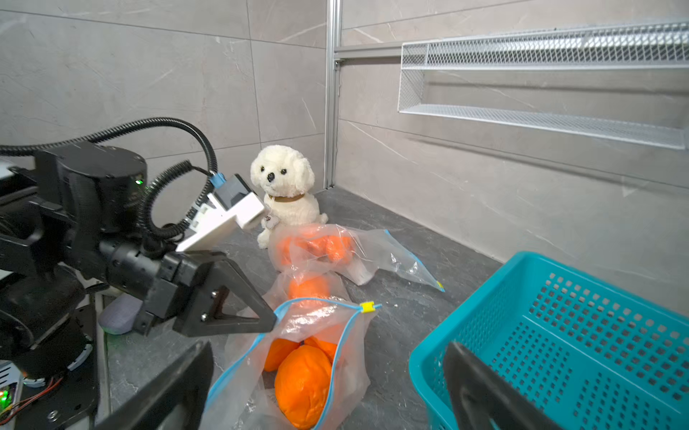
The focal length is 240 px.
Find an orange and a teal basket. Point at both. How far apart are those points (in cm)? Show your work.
Orange: pixel (302, 378), depth: about 27.6 cm
Teal basket: pixel (585, 347), depth: about 37.3 cm
Difference in the image plane: about 42.5 cm
Depth difference = 37.3 - 27.6 = 9.7 cm
Straight-line distance = sqrt(difference in the image plane^2 + depth difference^2) = sqrt(42.5^2 + 9.7^2) = 43.6 cm
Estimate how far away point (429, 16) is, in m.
0.57
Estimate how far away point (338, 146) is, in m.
0.94
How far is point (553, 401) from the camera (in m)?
0.32
